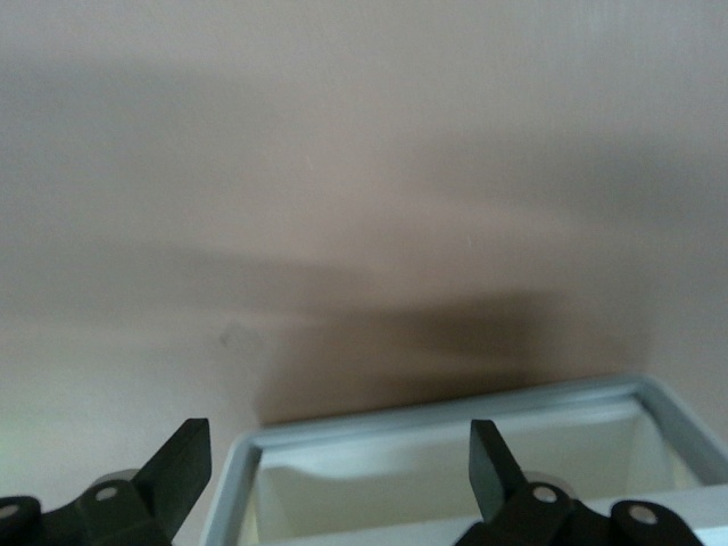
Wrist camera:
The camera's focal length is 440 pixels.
**Estimate how far from the lens point 39,369 is.**
around 28.8 cm

**Give me the direct distance from the drawer at 455,415 to point 427,282.**
around 9.6 cm

**What's the distance from my viewpoint to the drawer at 455,415?**
around 28.9 cm

**what is distance of point 34,443 to the camera**
around 31.9 cm

**Which lies at a shorter distance from the camera: point 366,480 or point 145,209?**
point 145,209

**From where the camera sits, does point 307,484 lie nearer than point 598,101? Yes or no?**
no

**In this picture, how far from the camera is point 427,282?**
around 25.9 cm

